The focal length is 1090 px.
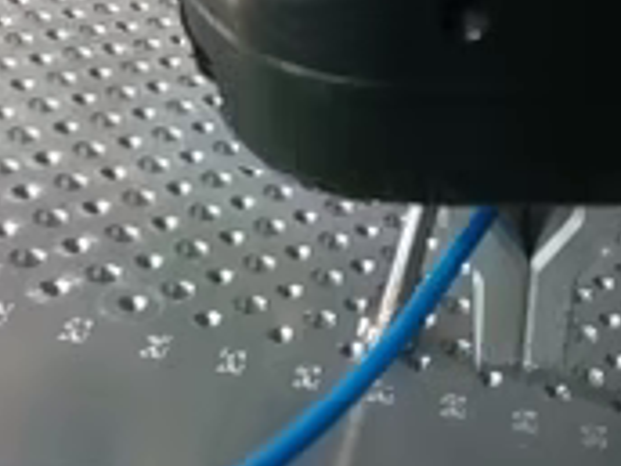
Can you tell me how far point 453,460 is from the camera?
272mm

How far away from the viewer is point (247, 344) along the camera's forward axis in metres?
0.29

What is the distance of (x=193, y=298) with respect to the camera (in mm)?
307

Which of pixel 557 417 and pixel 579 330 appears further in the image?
pixel 579 330

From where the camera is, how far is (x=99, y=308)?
29.7 centimetres

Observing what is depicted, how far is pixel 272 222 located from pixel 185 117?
0.205 ft

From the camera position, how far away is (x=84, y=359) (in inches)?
11.02

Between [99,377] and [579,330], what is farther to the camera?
[579,330]

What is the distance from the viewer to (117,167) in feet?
1.16

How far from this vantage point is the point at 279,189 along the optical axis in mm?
361

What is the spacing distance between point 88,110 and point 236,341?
0.12 m

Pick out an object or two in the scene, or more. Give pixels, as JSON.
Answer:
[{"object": "blue cable", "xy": [258, 464]}]

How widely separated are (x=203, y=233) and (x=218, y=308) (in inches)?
1.38

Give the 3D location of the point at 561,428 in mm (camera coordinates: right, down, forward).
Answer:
(68, 53, 290)

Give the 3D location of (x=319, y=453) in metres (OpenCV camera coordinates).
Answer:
(0.002, 0.054, 0.267)

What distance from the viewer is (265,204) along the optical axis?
0.35m

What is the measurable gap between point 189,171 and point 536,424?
140 millimetres
